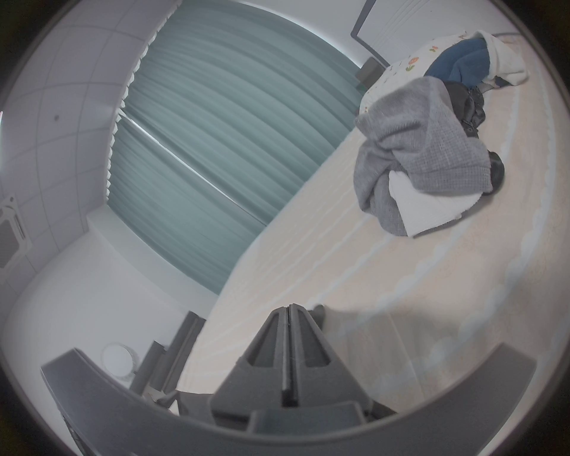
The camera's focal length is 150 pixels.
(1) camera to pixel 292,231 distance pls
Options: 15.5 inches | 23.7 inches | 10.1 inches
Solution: 23.7 inches
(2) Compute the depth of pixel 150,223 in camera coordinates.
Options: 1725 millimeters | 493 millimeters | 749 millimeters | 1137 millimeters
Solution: 1725 millimeters
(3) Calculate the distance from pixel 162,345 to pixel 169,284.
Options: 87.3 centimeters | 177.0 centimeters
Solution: 87.3 centimeters
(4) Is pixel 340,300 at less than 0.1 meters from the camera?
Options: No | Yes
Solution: No
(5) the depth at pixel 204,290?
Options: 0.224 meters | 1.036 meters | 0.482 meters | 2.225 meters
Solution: 2.225 meters
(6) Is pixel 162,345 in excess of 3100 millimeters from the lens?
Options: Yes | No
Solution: No
